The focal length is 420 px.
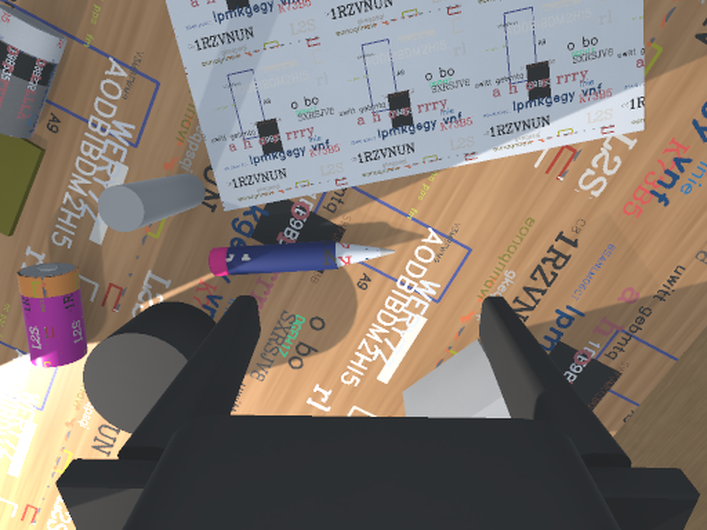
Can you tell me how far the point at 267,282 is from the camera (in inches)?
9.09

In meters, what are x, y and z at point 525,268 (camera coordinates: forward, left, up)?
(0.224, -0.091, -0.002)

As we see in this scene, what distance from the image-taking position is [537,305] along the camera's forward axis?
0.229 m

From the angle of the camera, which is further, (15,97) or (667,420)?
(667,420)

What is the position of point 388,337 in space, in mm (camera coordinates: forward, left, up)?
(237, -20, -41)

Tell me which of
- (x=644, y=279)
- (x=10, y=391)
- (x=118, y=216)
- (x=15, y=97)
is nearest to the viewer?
(x=118, y=216)

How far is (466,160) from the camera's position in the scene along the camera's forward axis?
20.9cm

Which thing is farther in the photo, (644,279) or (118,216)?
(644,279)

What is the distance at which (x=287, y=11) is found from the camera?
0.635 ft

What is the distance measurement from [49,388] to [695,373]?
47.82 inches

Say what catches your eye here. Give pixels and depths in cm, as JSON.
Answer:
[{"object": "battery", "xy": [53, 313], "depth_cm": 21.5}, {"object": "marker", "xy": [289, 257], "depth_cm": 21.1}, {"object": "cylinder", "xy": [149, 200], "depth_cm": 16.3}]

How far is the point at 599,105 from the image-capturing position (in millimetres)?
200

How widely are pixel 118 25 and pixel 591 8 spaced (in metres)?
0.216

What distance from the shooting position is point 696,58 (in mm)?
193

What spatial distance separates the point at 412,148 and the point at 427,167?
0.012 m

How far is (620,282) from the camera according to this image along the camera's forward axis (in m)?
0.224

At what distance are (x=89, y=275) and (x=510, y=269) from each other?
229 mm

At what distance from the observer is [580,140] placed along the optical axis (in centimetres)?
20.5
